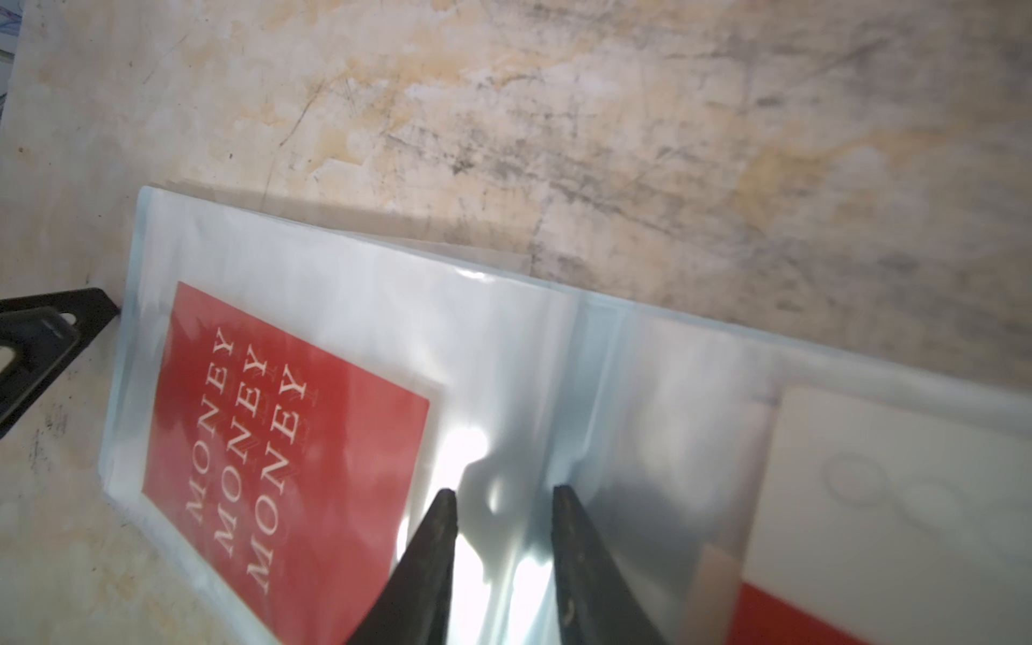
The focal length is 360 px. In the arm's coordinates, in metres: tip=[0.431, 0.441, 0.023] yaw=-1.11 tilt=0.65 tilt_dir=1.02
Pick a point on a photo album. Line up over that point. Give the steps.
Photo album: at (503, 345)
Spot straight below the gripper: (505, 514)
Offset right in the image ≈ 0.001 m
Offset up in the image ≈ 0.042 m
Image right, in the arm's axes = (cos(yaw), sin(yaw)) = (cos(-1.11), sin(-1.11)) = (0.445, -0.896)
Image up, in the arm's axes = (-sin(yaw), cos(yaw)) = (0.896, 0.445)
Move = offset right * image right + offset up * image up = 0.001 * (0.445, -0.896) + 0.042 * (0.896, 0.445) = (0.038, 0.018) m
New position = tip + move = (0.431, 0.441) + (0.038, 0.018) = (0.469, 0.459) m
Distance to move = sqrt(0.038^2 + 0.018^2) = 0.042 m
Lined up already (within 0.02 m)? 0.042 >= 0.02, so no
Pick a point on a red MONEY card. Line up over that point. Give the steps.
Red MONEY card: at (280, 436)
Spot straight below the gripper: (505, 514)
Offset right in the image ≈ -0.084 m
Offset up in the image ≈ 0.011 m
Image right, in the arm's axes = (cos(yaw), sin(yaw)) = (cos(-1.11), sin(-1.11)) = (0.445, -0.896)
Image up, in the arm's axes = (-sin(yaw), cos(yaw)) = (0.896, 0.445)
Move = offset right * image right + offset up * image up = -0.084 * (0.445, -0.896) + 0.011 * (0.896, 0.445) = (-0.028, 0.080) m
New position = tip + move = (0.431, 0.441) + (-0.028, 0.080) = (0.403, 0.521) m
Distance to move = sqrt((-0.028)^2 + 0.080^2) = 0.085 m
Lined up already (within 0.02 m)? 0.085 >= 0.02, so no
